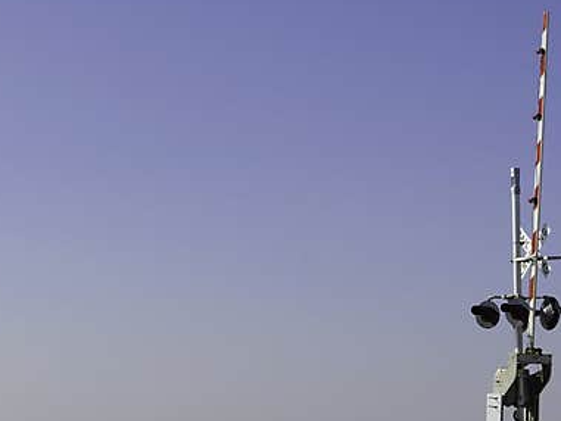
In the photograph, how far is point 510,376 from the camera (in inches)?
1321

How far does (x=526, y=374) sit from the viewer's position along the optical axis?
3345 centimetres

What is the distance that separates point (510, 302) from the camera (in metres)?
33.8

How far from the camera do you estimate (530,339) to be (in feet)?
110

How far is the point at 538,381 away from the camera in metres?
33.5

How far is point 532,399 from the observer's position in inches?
1318

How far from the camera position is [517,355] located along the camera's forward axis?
110 feet
